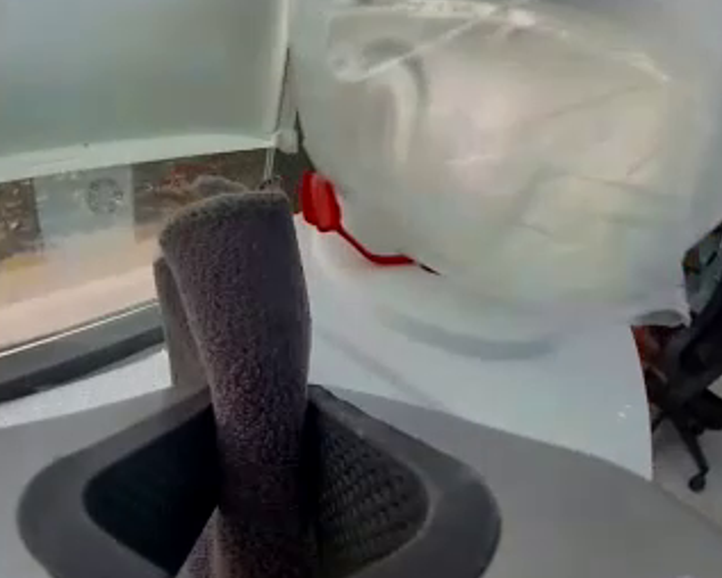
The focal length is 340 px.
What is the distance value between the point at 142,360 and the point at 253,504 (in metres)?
0.655

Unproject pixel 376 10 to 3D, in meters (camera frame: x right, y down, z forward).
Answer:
(0.013, -0.115, 0.119)

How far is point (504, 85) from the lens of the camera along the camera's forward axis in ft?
0.373

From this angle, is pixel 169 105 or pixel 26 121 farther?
pixel 169 105

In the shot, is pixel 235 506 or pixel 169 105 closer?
pixel 235 506

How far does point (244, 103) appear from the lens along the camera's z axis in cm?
63.2

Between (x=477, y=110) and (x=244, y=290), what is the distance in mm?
108

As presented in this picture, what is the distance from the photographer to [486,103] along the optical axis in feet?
0.396

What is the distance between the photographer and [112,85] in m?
0.395

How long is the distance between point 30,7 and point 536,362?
0.680m

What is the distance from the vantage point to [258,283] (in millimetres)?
90

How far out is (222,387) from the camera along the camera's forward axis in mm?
91

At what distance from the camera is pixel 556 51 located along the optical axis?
0.099 m

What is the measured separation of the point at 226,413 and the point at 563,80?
0.152 m

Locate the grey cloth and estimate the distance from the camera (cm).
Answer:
(235, 328), 9.0 cm

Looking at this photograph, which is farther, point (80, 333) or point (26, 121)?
point (80, 333)

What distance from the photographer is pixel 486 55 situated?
110 millimetres

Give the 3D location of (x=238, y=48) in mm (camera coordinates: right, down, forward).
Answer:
(-224, -476, 549)

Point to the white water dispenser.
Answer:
(536, 390)
